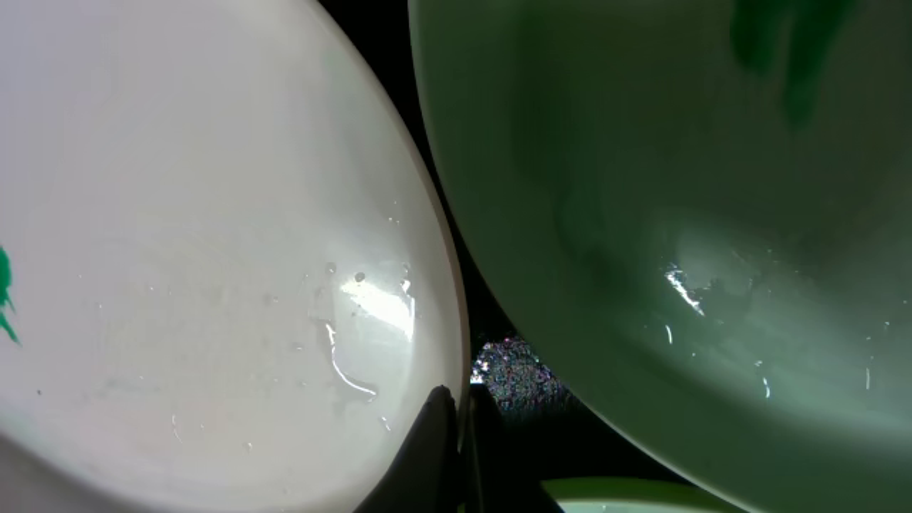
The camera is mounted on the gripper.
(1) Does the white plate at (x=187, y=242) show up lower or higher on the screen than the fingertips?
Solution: The white plate at (x=187, y=242) is higher in the image.
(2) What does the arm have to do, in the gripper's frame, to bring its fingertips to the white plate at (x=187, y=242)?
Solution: The gripper should go 64 millimetres left, 28 millimetres up and 30 millimetres forward.
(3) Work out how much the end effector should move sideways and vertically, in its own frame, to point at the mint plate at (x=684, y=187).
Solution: Aligning the claw with the mint plate at (x=684, y=187) in the end effector's frame takes 44 millimetres right and 46 millimetres up.
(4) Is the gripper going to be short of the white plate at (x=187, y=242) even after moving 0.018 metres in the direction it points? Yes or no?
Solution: Yes
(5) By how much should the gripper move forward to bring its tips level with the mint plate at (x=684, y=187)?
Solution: About 13 millimetres along the axis.
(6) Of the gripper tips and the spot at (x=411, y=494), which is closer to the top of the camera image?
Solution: The gripper tips are nearer the top of the camera image than the spot at (x=411, y=494).
